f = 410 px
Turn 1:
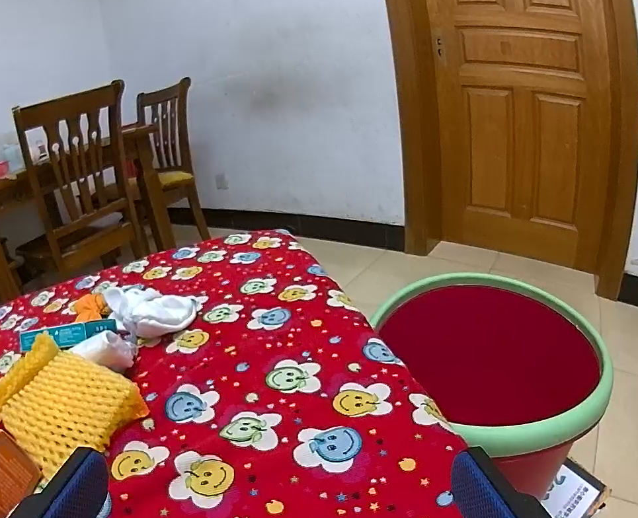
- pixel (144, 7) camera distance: 6.8 ft
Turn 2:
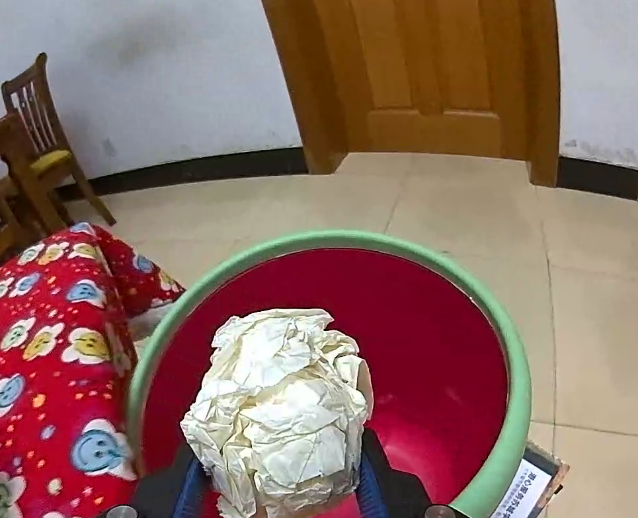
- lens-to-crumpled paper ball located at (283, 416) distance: 0.3 ft
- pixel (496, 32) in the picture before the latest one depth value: 4.7 ft
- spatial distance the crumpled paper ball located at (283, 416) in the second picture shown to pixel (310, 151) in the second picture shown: 5.3 ft
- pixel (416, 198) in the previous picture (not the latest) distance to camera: 5.7 ft
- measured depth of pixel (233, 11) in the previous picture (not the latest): 6.0 ft
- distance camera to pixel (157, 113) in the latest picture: 5.7 ft
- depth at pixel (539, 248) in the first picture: 5.5 ft
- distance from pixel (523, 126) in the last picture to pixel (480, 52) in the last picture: 1.1 ft
